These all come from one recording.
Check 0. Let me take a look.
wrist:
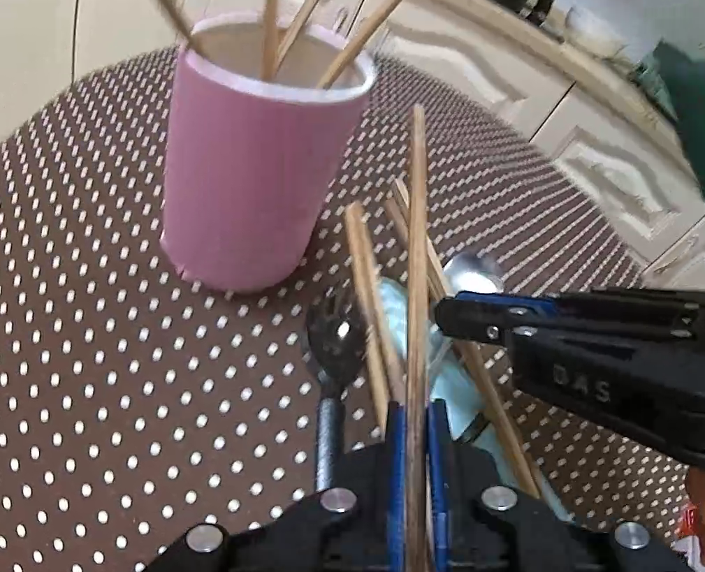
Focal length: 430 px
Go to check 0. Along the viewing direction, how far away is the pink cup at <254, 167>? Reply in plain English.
From where the picture was taken, the pink cup at <254, 167> is about 15.1cm away.
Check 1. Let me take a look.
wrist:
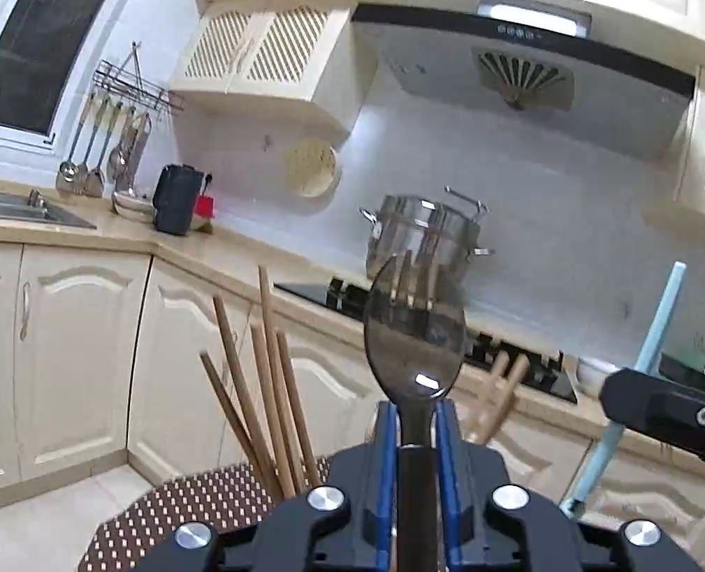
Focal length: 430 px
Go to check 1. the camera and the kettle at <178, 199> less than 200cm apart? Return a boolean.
True
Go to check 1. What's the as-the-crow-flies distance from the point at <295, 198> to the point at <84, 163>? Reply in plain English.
The estimated distance from the point at <84, 163> to the point at <295, 198> is 84.6cm.
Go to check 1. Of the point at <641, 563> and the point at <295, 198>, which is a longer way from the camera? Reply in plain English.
Of the point at <641, 563> and the point at <295, 198>, the one farther from the camera is the point at <295, 198>.
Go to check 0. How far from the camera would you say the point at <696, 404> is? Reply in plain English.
The camera sees the point at <696, 404> at a depth of 6.1cm.
